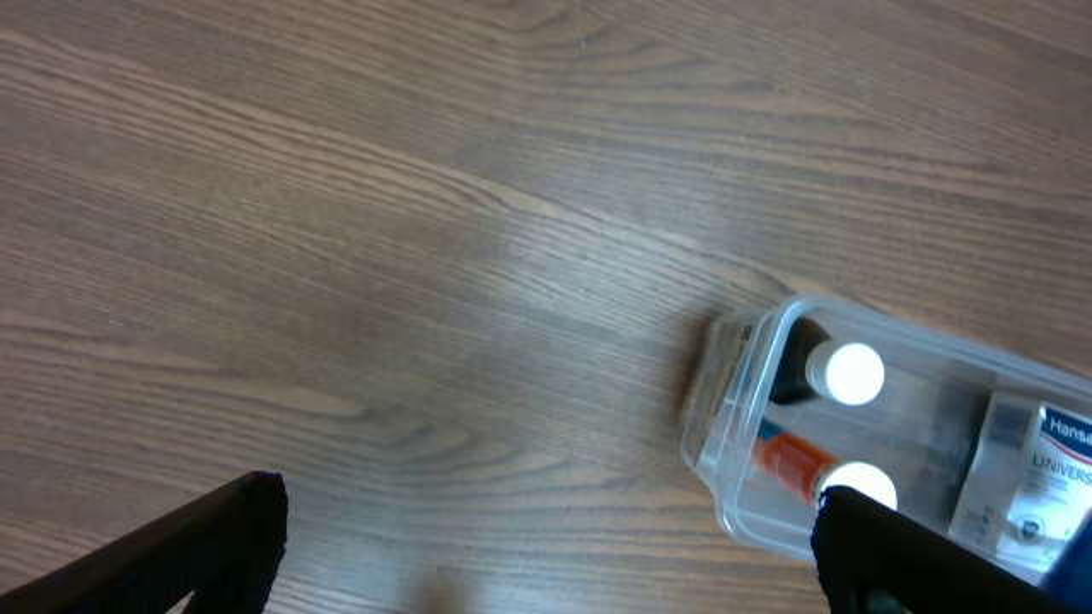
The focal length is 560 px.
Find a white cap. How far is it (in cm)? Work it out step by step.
Location: (843, 372)
Edge pixels: (806, 373), (882, 373)
Apparent size = 882 - 806 = 76 px
True size ≈ 3.5 cm
Distance from the camera = focal length · true size / apparent size = 560 · 3.5 / 76 = 25.8 cm
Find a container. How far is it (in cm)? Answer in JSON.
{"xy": [908, 434], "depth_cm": 39.1}
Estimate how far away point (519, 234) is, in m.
0.360
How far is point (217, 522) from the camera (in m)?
0.076
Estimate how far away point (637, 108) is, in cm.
36.6
